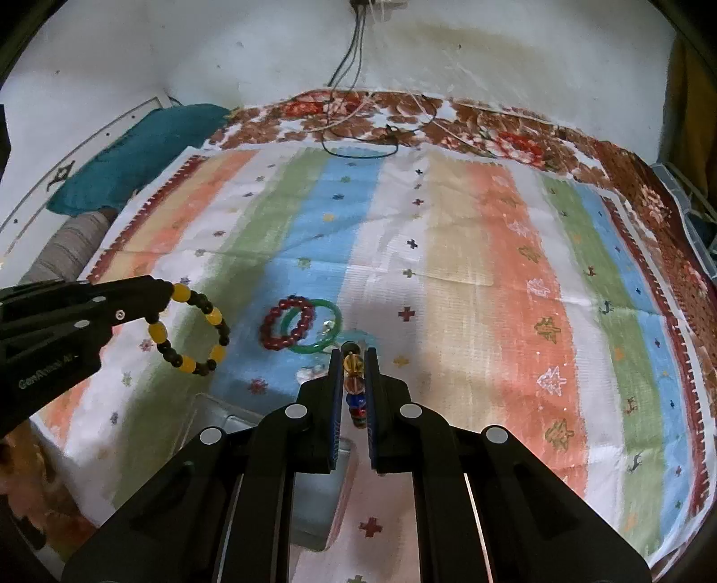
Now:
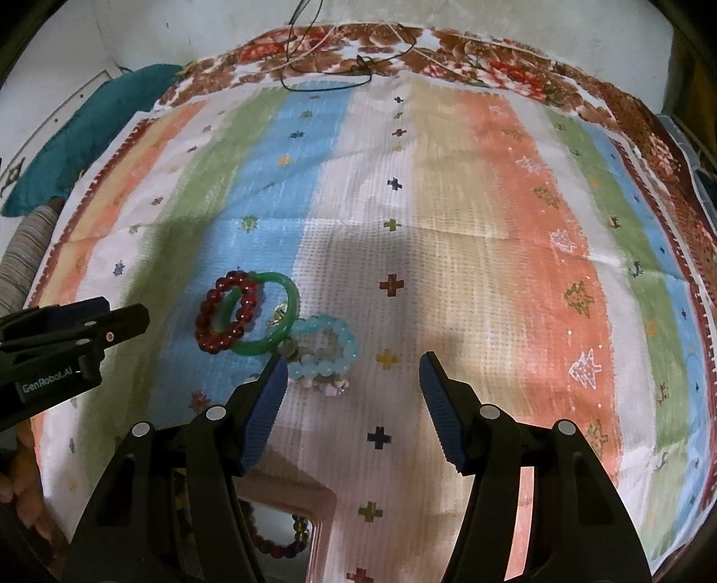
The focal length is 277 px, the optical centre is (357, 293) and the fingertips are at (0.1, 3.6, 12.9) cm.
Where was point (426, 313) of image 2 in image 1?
[429, 333]
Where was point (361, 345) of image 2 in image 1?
[384, 352]
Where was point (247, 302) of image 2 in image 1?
[306, 317]
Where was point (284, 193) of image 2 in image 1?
[330, 243]
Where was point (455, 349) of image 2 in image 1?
[448, 359]
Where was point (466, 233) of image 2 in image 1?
[461, 281]
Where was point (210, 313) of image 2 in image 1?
[272, 323]
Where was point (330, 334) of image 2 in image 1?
[362, 343]
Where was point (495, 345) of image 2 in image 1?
[477, 357]
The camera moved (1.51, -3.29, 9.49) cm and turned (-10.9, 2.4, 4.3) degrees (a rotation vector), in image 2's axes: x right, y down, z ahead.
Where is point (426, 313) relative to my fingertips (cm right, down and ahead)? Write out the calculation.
In image 1: (429, 333)
Lens distortion: small
With the camera's turn undone = (429, 333) rotated by (10.9, -2.4, -4.3) degrees = (417, 275)
Shift in y = 275 - 313 = -38 px
Pixels from centre = 275 - 293 = -18 px
Depth = (focal length × move down - pixels from centre × move ahead) / shift = (277 × (-3.29) - (-18) × 9.49) / (-38) = (-911.33 - (-170.82)) / (-38) = -740.51 / (-38) = 19.5 cm
Right of the camera ≈ 5.0 cm
Down from the camera ≈ 1.5 cm
Offset = (right, down, depth) - fingertips = (5.0, 1.5, 19.5) - (0.1, 3.6, 12.9) = (4.9, -2.1, 6.6) cm
Between the fingers? no
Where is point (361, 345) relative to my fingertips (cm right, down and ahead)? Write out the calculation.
In image 1: (384, 352)
Lens distortion: small
With the camera's turn undone = (384, 352) rotated by (10.9, -2.4, -4.3) degrees = (374, 297)
Shift in y = 297 - 345 = -48 px
Pixels from centre = 297 - 293 = 4 px
Depth = (focal length × move down - pixels from centre × move ahead) / shift = (277 × (-3.29) - 4 × 9.49) / (-48) = (-911.33 - 37.96) / (-48) = -949.29 / (-48) = 19.8 cm
Right of the camera = (x - centre x) × depth / focal length = (361 - 357) × 19.8 / 277 = 0.3 cm
Down from the camera = (y - centre y) × depth / focal length = (345 - 293) × 19.8 / 277 = 3.7 cm
Offset = (right, down, depth) - fingertips = (0.3, 3.7, 19.8) - (0.1, 3.6, 12.9) = (0.2, 0.1, 6.9) cm
Between the fingers? no
